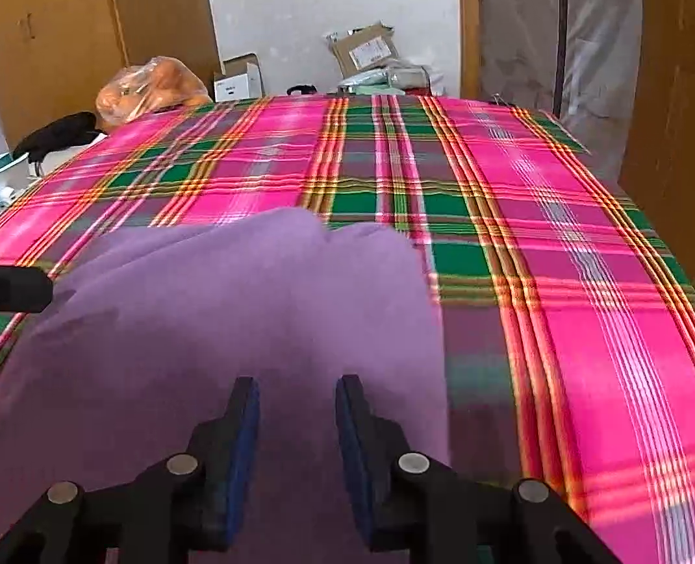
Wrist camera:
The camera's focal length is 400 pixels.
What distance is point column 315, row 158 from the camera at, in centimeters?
It's roughly 40.7 cm from the lens.

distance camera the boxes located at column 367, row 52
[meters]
About 1.156 m.

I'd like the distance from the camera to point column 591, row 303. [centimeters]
About 22.7 cm from the camera.

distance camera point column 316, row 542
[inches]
I'd say 3.8 in.

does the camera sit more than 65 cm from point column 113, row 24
Yes

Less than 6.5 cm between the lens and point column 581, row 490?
No

